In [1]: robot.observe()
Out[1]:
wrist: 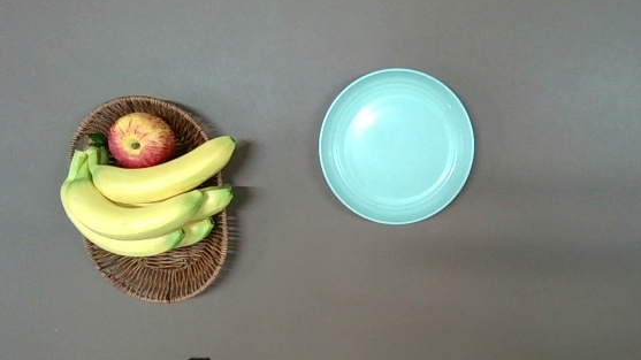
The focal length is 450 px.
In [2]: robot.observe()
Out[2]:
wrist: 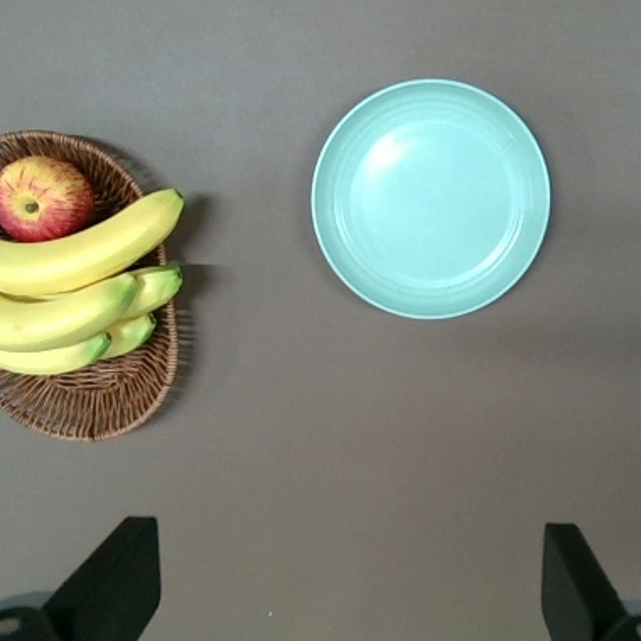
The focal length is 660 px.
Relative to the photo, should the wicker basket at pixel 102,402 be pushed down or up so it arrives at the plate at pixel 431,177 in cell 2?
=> up
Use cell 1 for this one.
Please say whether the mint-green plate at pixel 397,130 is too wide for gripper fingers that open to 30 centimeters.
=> No
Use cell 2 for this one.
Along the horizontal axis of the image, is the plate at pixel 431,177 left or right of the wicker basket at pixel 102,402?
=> right
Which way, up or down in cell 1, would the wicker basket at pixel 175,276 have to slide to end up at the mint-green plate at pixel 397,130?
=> up
